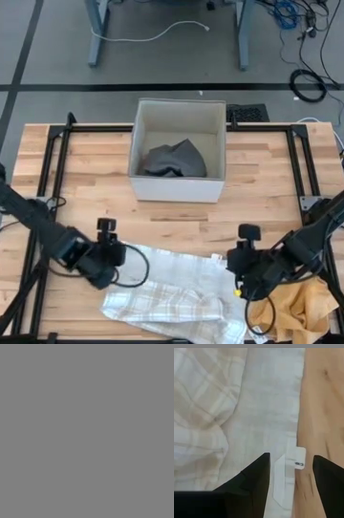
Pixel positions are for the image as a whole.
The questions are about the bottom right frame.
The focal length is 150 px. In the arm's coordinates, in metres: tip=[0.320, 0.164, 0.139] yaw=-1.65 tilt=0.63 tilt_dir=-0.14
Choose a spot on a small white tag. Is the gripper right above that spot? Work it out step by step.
Small white tag: at (296, 460)
Spot straight below the gripper: (281, 468)
Gap right in the picture ≈ 0.026 m
Gap up in the picture ≈ 0.013 m
Picture right, in the arm's axes = (cos(yaw), sin(yaw)) = (cos(-1.65), sin(-1.65)) = (-0.079, -0.997)
Picture up, in the arm's axes = (-sin(yaw), cos(yaw)) = (0.997, -0.079)
Move = gap right × picture right + gap up × picture up = 0.026 × (-0.079, -0.997) + 0.013 × (0.997, -0.079) = (0.011, -0.027) m
New position = tip + move = (0.320, 0.164) + (0.011, -0.027) = (0.331, 0.137) m
Distance to move = √(0.011² + (-0.027)²) = 0.029 m
Lined up (within 0.02 m)? 0.029 ≥ 0.02, so no
